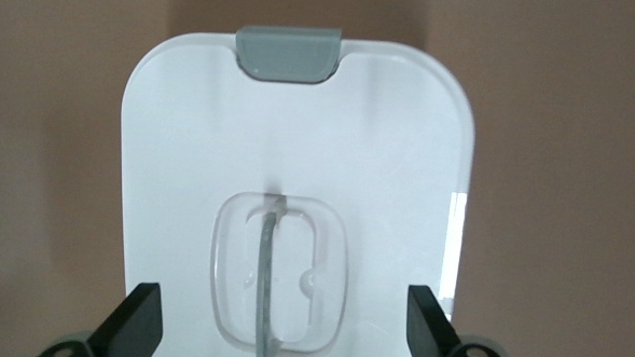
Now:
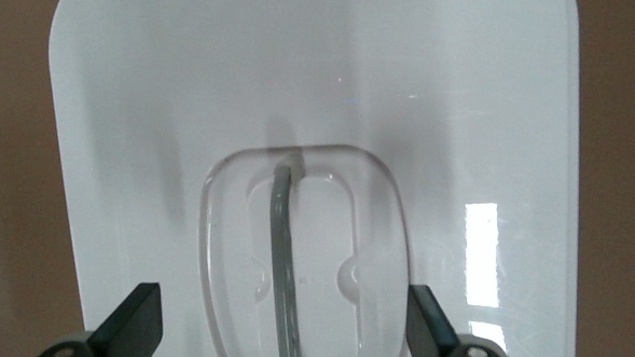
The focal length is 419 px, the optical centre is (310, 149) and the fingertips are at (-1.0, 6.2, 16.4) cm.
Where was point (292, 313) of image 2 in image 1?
[266, 301]
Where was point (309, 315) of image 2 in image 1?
[278, 302]
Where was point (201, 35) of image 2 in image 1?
[227, 114]
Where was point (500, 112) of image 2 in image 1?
[414, 194]
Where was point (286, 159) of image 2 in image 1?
[274, 204]
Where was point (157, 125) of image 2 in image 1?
[190, 169]
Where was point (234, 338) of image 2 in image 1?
[227, 311]
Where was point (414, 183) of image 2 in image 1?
[355, 229]
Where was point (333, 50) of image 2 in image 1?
[314, 138]
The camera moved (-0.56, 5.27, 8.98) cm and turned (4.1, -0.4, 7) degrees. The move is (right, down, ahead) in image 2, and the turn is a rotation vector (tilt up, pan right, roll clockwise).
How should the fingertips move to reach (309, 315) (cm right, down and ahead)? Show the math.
Same point in image 1: (278, 302)
Lens distortion: small
Without the rotation = (278, 302) rotated by (-4.1, 0.4, -7) degrees = (301, 340)
Parallax in y = 340 - 315 = 25 px
Pixels from centre = 340 - 149 = 191 px
Depth = (focal length * move down - pixels from centre * move ahead) / parallax = (419 * 5.27 - 191 * 8.98) / 25 = (2208.13 - 1715.18) / 25 = 492.95 / 25 = 19.7 cm
Right of the camera = (x - centre x) * depth / focal length = (309 - 310) * 19.7 / 419 = 0.0 cm
Down from the camera = (y - centre y) * depth / focal length = (315 - 149) * 19.7 / 419 = 7.8 cm
From the fingertips = (right, down, depth) - fingertips = (0.0, 7.8, 19.7) - (-1.0, 6.2, 16.4) = (1.0, 1.6, 3.3) cm
Would closing now pinch that exact spot? no
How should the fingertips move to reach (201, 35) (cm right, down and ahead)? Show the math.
Same point in image 1: (227, 114)
Lens distortion: small
Without the rotation = (227, 114) rotated by (-4.1, 0.4, -7) degrees = (228, 154)
Parallax in y = 154 - 35 = 119 px
Pixels from centre = 154 - 149 = 5 px
Depth = (focal length * move down - pixels from centre * move ahead) / parallax = (419 * 5.27 - 5 * 8.98) / 119 = (2208.13 - 44.9) / 119 = 2163.23 / 119 = 18.2 cm
Right of the camera = (x - centre x) * depth / focal length = (201 - 310) * 18.2 / 419 = -4.7 cm
Down from the camera = (y - centre y) * depth / focal length = (35 - 149) * 18.2 / 419 = -5.0 cm
From the fingertips = (right, down, depth) - fingertips = (-4.7, -5.0, 18.2) - (-1.0, 6.2, 16.4) = (-3.7, -11.2, 1.8) cm
Would closing now pinch that exact spot? no
